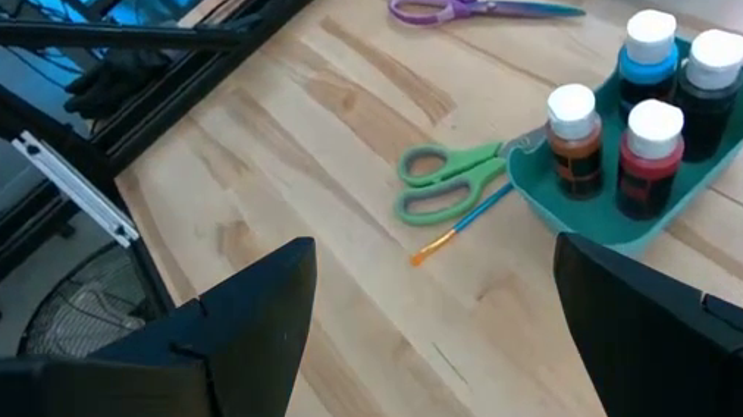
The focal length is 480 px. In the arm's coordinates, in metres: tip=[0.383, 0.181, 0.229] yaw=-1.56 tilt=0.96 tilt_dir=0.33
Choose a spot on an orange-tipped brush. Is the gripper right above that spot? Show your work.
Orange-tipped brush: pixel (444, 238)
Where the gripper would land: (576, 386)
Error right in the image ≈ -0.080 m
Error up in the image ≈ 0.111 m
Image right, in the arm's axes = (cos(yaw), sin(yaw)) = (cos(-1.56), sin(-1.56)) = (0.011, -1.000)
Image up, in the arm's axes = (-sin(yaw), cos(yaw)) = (1.000, 0.011)
Move = error right · image right + error up · image up = -0.080 · (0.011, -1.000) + 0.111 · (1.000, 0.011) = (0.110, 0.081) m
Target = tip + move = (0.383, 0.181) + (0.110, 0.081) = (0.493, 0.262) m
Distance to move = √(0.110² + 0.081²) = 0.137 m
Lined up (within 0.02 m)? 0.137 ≥ 0.02, so no
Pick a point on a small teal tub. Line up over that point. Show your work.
Small teal tub: pixel (617, 219)
Where the gripper would land: (576, 386)
Error right in the image ≈ 0.046 m
Error up in the image ≈ 0.107 m
Image right, in the arm's axes = (cos(yaw), sin(yaw)) = (cos(-1.56), sin(-1.56)) = (0.011, -1.000)
Image up, in the arm's axes = (-sin(yaw), cos(yaw)) = (1.000, 0.011)
Move = error right · image right + error up · image up = 0.046 · (0.011, -1.000) + 0.107 · (1.000, 0.011) = (0.108, -0.045) m
Target = tip + move = (0.383, 0.181) + (0.108, -0.045) = (0.491, 0.136) m
Distance to move = √(0.108² + (-0.045)²) = 0.117 m
Lined up before the move (within 0.02 m)? 0.117 ≥ 0.02, so no
